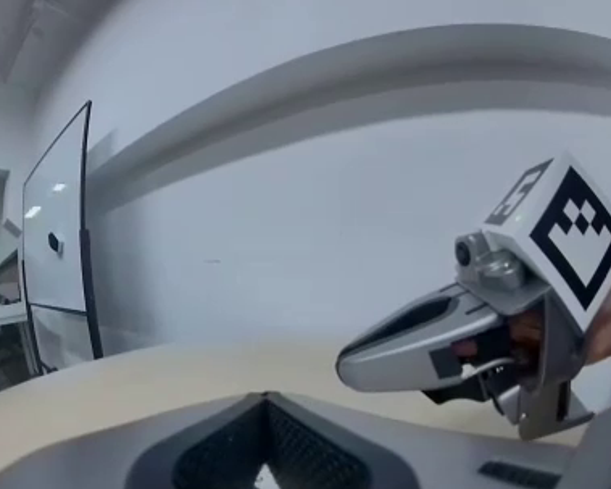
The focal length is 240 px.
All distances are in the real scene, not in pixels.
Query: How far would I have to move to get from the spot at (352, 321) to the spot at (229, 260) in a straight line?
Result: 46.2cm.
Query: How far would I have to move to get from the spot at (152, 236) to the spot at (99, 113) in a straight line?
Result: 78.4cm.
Query: How far would I have to move to get from the spot at (31, 260) to the spot at (73, 217) in a straight line?
Result: 92.8cm.
Query: From where this photo was taken, how far away is the spot at (99, 113)?
Result: 95.4cm.
Query: For the spot at (202, 89) and the spot at (152, 236), whose distance to the camera is larger?
Result: The spot at (152, 236).
